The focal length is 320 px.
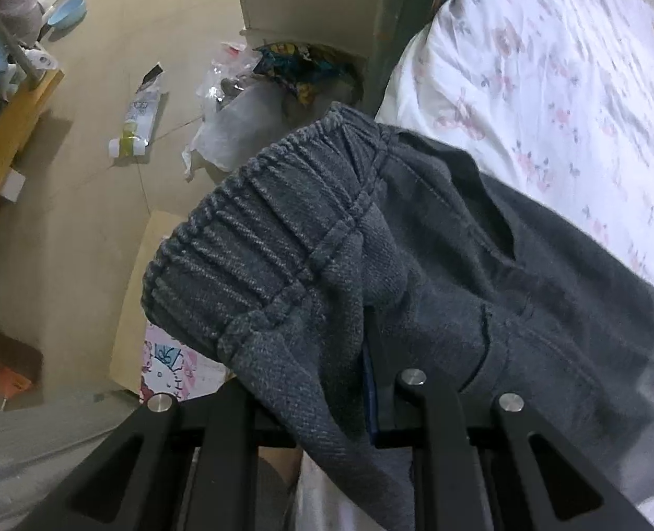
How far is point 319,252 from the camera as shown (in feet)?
0.314

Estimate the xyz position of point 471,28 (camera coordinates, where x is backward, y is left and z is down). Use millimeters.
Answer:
(-254, -159, -255)

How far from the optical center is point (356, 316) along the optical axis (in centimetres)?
9.8

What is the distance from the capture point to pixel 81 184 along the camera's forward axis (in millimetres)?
692

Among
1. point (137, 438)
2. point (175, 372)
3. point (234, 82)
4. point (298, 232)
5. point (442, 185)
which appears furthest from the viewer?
point (234, 82)

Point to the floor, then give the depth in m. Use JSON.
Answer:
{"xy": [133, 55], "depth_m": 0.781}

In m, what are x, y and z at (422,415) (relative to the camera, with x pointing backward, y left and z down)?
(-0.067, -0.022, 0.035)

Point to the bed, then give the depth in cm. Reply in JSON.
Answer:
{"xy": [567, 81], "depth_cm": 27.3}

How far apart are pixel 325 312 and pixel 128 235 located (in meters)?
0.759

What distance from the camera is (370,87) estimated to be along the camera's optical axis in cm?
48.2

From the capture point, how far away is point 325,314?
9.7 cm

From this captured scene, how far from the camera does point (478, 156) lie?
0.236 m

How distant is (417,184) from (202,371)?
19.22 inches

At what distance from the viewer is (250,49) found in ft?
2.152

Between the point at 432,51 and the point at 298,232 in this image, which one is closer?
the point at 298,232

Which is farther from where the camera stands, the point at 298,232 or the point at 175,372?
the point at 175,372

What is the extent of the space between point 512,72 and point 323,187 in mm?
320

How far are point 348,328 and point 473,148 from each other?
21.6 centimetres

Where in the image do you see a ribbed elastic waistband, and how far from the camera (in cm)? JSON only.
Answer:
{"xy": [258, 238], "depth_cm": 8.9}

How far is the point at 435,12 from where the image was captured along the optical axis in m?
0.270
